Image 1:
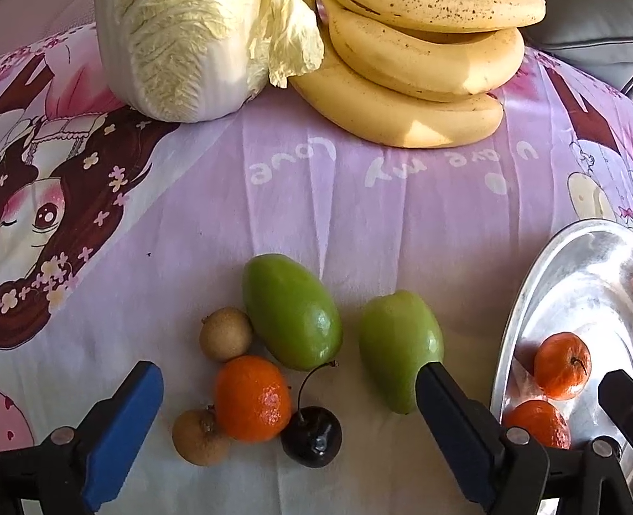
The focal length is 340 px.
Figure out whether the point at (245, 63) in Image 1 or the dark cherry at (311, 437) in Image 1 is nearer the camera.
The dark cherry at (311, 437) in Image 1
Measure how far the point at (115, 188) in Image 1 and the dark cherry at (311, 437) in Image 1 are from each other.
180 mm
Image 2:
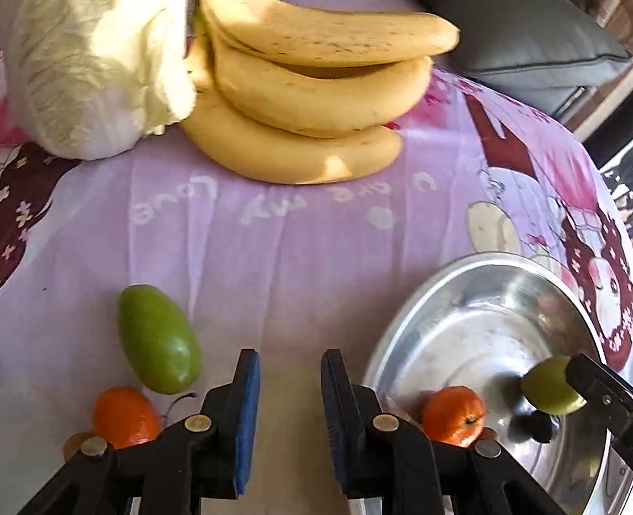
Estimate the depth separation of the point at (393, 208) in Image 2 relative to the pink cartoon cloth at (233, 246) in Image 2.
38 mm
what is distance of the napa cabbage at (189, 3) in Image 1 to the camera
104 mm
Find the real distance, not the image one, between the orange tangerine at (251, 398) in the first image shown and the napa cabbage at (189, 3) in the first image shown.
164 mm
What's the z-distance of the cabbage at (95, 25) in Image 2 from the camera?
93 mm
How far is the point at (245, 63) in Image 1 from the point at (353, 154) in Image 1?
84 mm
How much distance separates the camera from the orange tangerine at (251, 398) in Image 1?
122 mm
